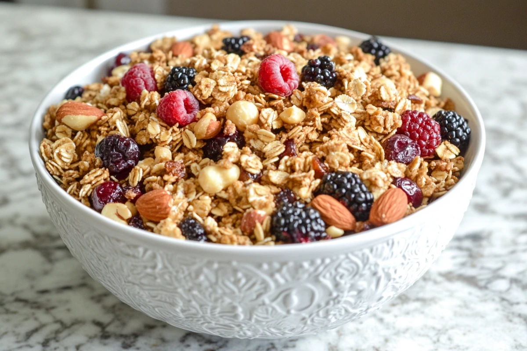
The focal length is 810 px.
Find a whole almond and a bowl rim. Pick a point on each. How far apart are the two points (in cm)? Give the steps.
Whole almond: at (78, 115), depth ≈ 39.8 cm
Bowl rim: at (247, 250), depth ≈ 32.1 cm
Difference in the image plane ≈ 10.4 cm
Depth difference = 39.8 − 32.1 = 7.7 cm
Straight-line distance = √(difference in the image plane² + depth difference²) = √(10.4² + 7.7²) = 12.9 cm
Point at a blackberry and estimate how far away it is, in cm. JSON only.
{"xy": [348, 192], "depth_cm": 35.2}
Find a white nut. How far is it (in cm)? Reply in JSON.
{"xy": [218, 177], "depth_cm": 36.1}
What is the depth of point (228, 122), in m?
0.377
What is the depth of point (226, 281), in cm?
33.0
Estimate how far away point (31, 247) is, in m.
0.460
